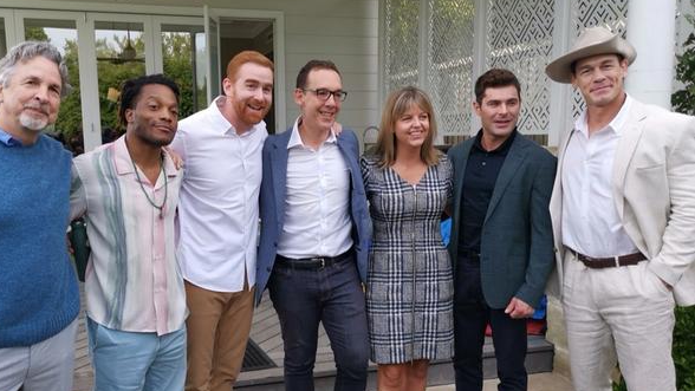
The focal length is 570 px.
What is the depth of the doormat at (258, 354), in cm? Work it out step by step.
Edge pixels: (242, 365), (277, 365)
Real size ≈ 20.9 cm
Size in the image = 277 - 242 = 35 px
Distance = focal length × real size / size in the image = 570 × 20.9 / 35 = 340.4 cm
